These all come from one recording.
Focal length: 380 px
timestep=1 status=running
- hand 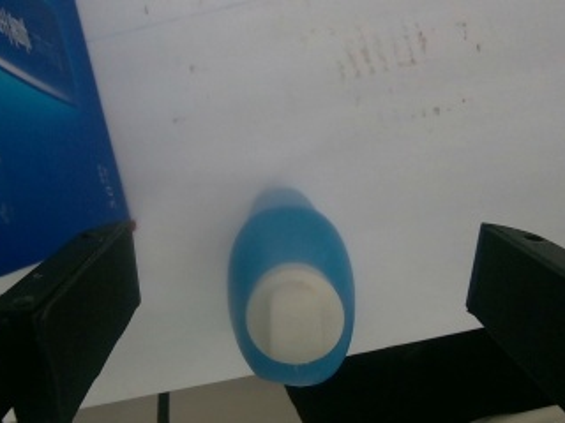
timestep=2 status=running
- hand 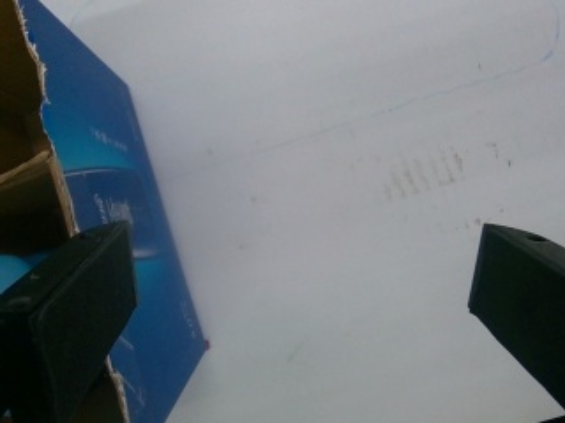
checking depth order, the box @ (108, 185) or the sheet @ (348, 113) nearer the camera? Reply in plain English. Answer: It's the box.
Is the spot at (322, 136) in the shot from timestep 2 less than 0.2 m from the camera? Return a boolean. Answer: false
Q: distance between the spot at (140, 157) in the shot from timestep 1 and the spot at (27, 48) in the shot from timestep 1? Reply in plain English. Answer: It comes to 0.114 m.
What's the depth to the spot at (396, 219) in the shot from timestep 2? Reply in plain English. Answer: Somewhere near 0.338 m.
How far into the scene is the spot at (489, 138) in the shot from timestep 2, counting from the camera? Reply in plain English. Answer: I'd say 0.350 m.
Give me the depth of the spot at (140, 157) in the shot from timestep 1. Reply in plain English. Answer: The depth is 0.303 m.
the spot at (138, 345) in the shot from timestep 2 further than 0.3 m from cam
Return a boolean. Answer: false
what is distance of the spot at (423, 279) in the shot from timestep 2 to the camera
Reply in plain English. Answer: I'd say 0.339 m.
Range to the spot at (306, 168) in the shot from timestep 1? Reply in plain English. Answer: Estimated at 0.312 m.
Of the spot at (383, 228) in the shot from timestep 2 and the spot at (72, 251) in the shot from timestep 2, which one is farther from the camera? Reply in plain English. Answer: Farther: the spot at (383, 228) in the shot from timestep 2
